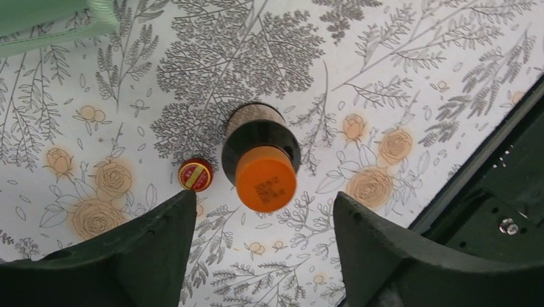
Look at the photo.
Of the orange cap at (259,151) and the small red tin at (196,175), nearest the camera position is the orange cap.
